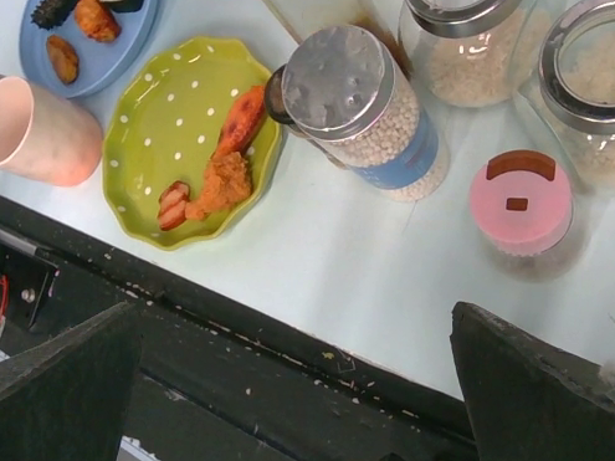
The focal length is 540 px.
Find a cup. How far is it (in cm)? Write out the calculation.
Position in the image: (35, 132)
Endpoints: (26, 176), (50, 94)
Size in pixels = √((50 − 26)² + (176 − 94)²) = 85 px
Actual size ≈ 7.9 cm
Depth = focal length × actual size / size in pixels = 540 × 7.9 / 85 = 50.2 cm
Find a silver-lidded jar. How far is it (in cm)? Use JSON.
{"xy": [349, 97], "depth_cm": 25.9}
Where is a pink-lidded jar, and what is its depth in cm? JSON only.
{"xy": [522, 199], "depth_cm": 25.6}
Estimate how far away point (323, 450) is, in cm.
38.8
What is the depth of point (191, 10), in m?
0.523
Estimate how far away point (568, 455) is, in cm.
8.6
